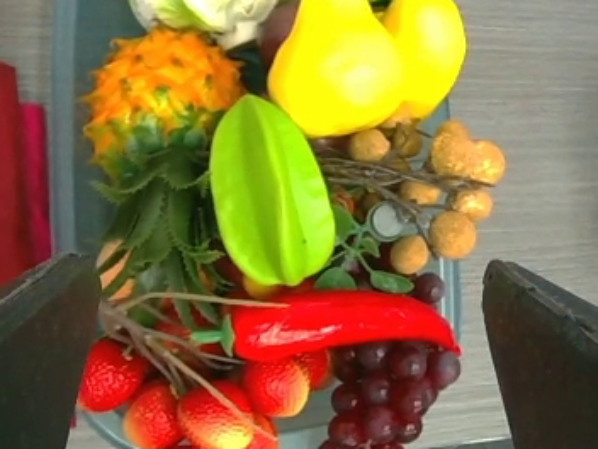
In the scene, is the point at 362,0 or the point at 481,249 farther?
the point at 481,249

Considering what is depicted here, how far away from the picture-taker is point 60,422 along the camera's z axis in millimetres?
129

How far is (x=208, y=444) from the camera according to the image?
0.33 meters

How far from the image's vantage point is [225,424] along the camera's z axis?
1.088 feet

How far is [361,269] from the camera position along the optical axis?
0.39 metres

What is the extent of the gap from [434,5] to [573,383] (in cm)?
31.3

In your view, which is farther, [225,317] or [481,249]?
[481,249]

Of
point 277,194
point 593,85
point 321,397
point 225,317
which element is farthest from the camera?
point 593,85

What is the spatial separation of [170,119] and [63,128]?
69mm

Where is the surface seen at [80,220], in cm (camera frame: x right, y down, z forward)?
(-12.3, -0.3, 37.8)

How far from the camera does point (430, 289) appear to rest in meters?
0.41

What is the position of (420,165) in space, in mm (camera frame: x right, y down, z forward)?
(74, -36, 406)

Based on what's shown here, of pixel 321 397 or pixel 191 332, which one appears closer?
pixel 191 332

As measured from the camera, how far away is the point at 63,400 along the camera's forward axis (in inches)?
5.14

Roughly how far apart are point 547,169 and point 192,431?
37.2 centimetres

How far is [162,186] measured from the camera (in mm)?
353

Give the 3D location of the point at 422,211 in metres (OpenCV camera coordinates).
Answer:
(0.071, -0.008, 0.385)

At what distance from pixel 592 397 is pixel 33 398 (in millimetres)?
89

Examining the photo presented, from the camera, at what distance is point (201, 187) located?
0.35 m

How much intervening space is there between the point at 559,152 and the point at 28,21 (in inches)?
16.89

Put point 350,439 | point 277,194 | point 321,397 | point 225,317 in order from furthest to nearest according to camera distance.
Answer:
1. point 321,397
2. point 350,439
3. point 225,317
4. point 277,194

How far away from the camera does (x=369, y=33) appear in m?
0.34
